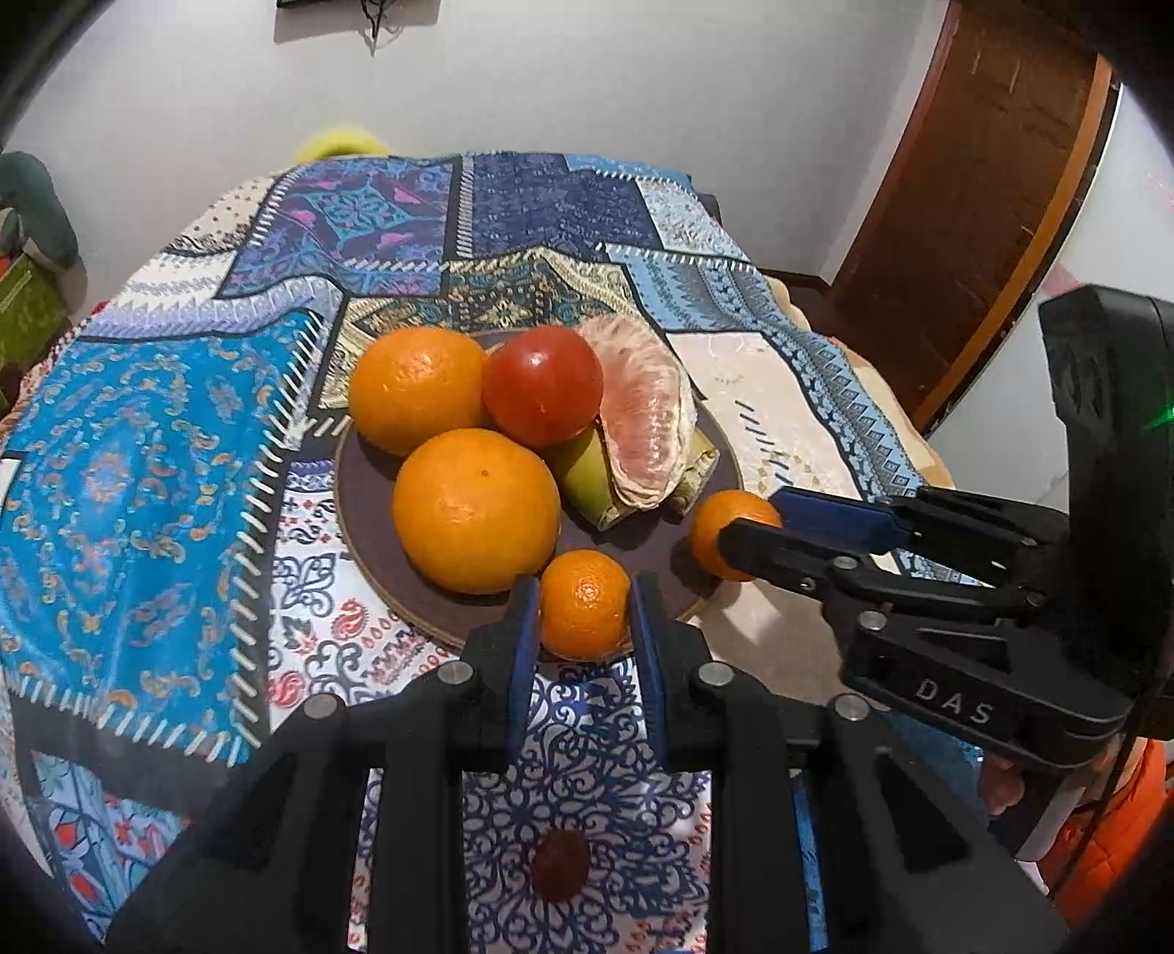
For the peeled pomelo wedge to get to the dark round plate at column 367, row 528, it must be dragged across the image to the left.
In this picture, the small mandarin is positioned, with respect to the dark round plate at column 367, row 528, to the right.
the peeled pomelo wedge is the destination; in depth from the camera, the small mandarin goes farther
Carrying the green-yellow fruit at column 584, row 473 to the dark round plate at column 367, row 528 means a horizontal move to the left in the frame.
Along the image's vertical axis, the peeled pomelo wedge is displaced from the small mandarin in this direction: up.
